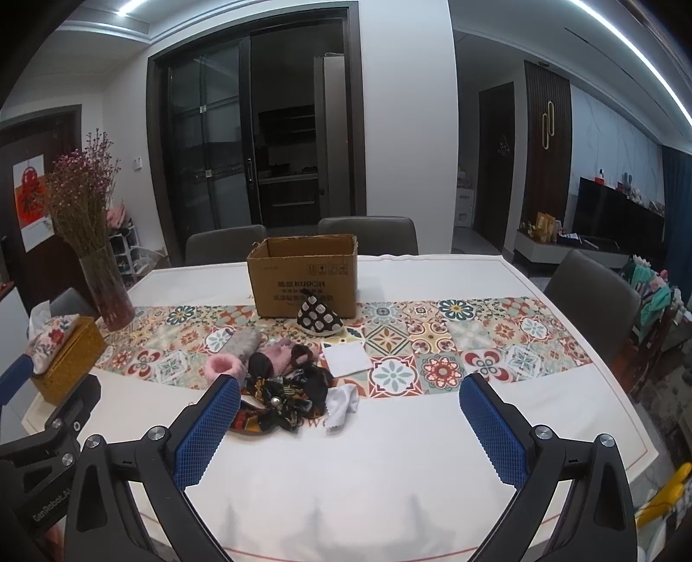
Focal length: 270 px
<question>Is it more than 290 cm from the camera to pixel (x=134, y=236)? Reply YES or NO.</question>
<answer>NO.</answer>
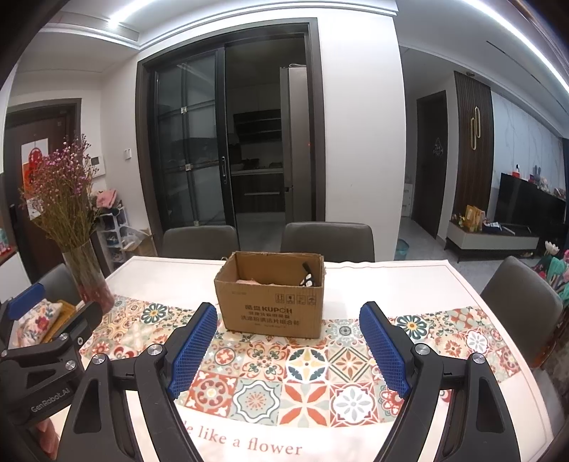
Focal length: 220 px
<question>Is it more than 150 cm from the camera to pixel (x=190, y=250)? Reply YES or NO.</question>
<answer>NO.</answer>
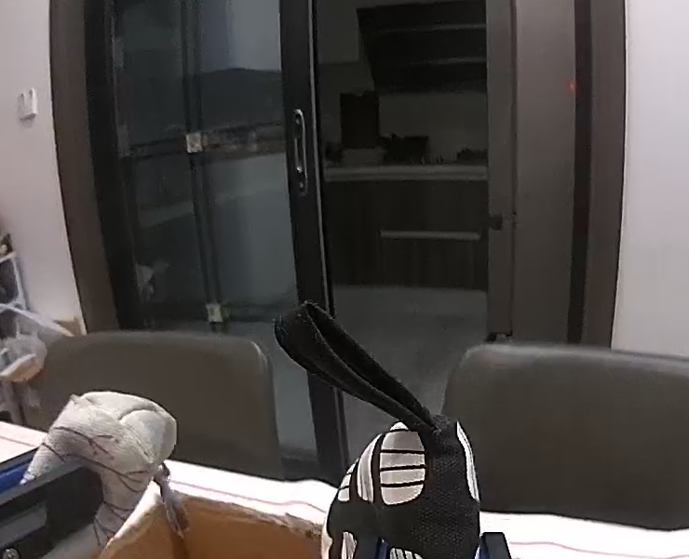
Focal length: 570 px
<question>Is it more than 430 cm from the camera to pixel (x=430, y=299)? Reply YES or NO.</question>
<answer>NO.</answer>
